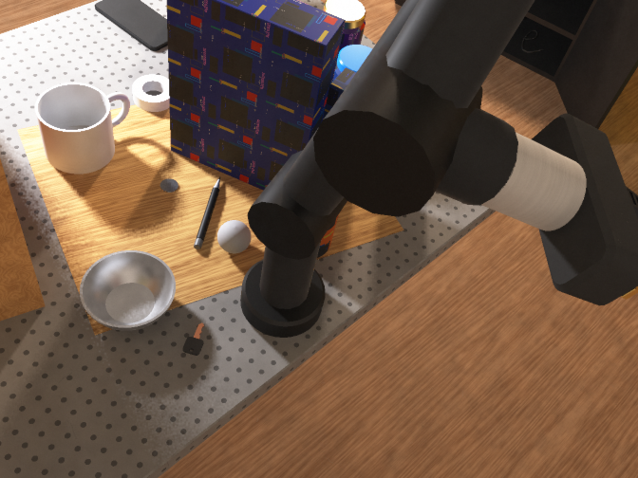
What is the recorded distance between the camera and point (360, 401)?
157.1 centimetres

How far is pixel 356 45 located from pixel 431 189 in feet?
2.100

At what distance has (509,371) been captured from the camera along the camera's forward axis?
1669 mm

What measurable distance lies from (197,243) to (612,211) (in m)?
0.575

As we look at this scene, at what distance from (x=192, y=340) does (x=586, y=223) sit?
51.8 centimetres

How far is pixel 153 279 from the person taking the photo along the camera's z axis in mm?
879

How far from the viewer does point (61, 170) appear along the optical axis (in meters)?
0.972

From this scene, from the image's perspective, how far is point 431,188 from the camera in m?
0.403

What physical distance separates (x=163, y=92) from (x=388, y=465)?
0.896 m

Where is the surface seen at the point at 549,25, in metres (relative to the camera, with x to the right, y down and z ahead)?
(0.731, -0.681, 2.233)

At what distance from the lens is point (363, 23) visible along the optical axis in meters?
1.048

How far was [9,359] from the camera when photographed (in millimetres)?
807

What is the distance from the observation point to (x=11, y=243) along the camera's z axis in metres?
0.742

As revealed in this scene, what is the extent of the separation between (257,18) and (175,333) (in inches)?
14.72

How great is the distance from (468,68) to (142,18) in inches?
34.92

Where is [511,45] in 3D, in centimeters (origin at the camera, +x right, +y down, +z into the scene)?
(65.7, -66.4, 241.0)

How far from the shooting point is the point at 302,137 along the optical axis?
89.4 cm

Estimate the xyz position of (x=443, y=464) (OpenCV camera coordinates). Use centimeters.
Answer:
(26.6, 48.1, 151.2)
